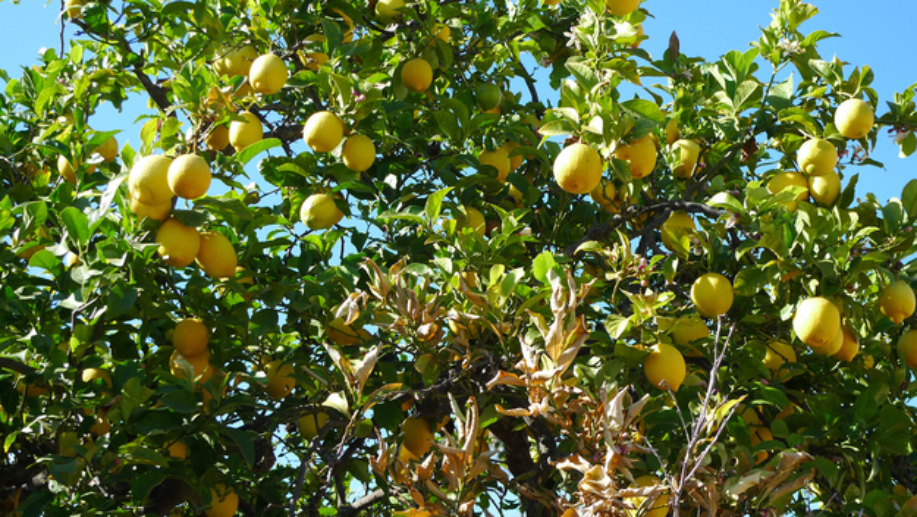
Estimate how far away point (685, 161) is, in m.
3.271
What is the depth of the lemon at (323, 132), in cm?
291.4
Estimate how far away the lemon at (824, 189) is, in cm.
303.9
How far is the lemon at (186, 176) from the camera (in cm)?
229.1
